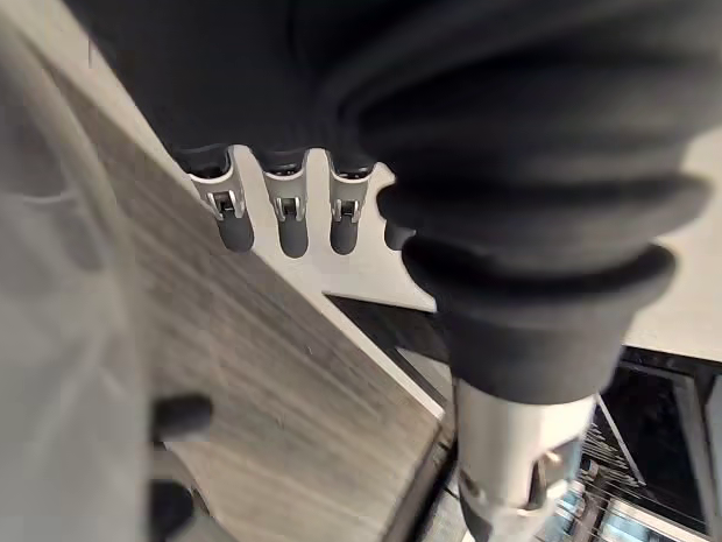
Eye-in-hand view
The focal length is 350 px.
### How much more depth does the surface at (163, 356) have than the surface at (586, 105)? In millimetres, please. Answer in JSON.
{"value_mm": 539}

### Which object has the greater depth, the surface at (197, 286) or the surface at (599, 344)? Answer in JSON.
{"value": "surface at (197, 286)"}

### Estimate the distance that separates the surface at (197, 286) and the surface at (397, 449). In millimetres, please. Answer in JSON.
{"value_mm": 711}

### Pick the farther one: the surface at (397, 449) or the surface at (568, 340). Answer in JSON.
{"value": "surface at (397, 449)"}

### Along the viewing direction, how far away is the surface at (423, 216)? In millimetres, please. Answer in JSON.
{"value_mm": 83}

### Judging from the image, how far is the surface at (586, 105) from the surface at (163, 356)? In millimetres, please. Answer in JSON.
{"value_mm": 679}

### Find the distance between the surface at (568, 340) and the surface at (599, 344). In millimetres, please. Answer in JSON.
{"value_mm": 9}

